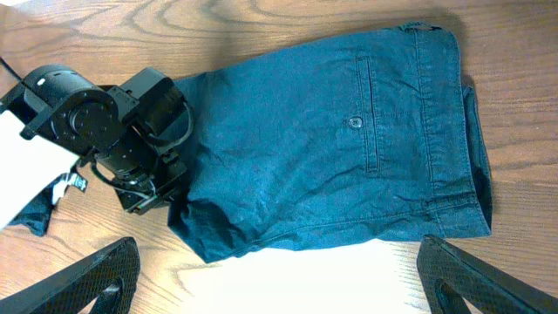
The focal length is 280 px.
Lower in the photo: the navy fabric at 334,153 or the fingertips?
the fingertips
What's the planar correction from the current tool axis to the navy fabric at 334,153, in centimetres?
right by 7.3, down by 7.9
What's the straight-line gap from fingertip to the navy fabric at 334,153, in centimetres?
28.4
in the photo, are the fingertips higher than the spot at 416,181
no
